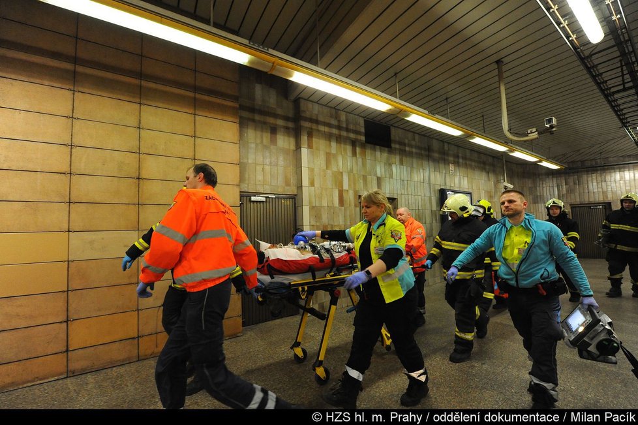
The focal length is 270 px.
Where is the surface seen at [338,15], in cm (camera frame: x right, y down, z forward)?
(23, -236, 320)

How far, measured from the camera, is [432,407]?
1.97 m

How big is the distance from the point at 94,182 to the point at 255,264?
2.12 metres

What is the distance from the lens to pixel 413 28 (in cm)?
322

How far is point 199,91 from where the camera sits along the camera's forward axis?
3.49m

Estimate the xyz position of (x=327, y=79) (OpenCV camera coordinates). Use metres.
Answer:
(0.10, -1.54, 3.09)

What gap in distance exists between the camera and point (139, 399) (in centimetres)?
219

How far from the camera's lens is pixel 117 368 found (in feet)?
9.00

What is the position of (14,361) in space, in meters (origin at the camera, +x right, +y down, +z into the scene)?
(-2.74, 1.34, 2.39)

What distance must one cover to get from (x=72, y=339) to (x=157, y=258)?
2.06 m

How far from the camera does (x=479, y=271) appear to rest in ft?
9.48

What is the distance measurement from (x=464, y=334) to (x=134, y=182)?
13.0 ft

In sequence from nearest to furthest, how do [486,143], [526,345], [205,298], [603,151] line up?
[205,298] → [526,345] → [486,143] → [603,151]

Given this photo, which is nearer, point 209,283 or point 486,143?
point 209,283

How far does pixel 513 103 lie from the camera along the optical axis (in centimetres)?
517

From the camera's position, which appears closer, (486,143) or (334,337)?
(334,337)

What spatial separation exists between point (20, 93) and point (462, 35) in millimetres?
4872

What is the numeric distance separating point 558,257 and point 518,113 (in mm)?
5073

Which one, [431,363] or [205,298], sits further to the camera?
[431,363]

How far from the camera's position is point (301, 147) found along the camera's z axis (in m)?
4.57

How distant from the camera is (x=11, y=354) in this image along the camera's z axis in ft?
7.82

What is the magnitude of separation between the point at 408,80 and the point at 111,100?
13.5 feet

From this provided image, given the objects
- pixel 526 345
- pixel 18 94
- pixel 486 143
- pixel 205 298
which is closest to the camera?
pixel 205 298
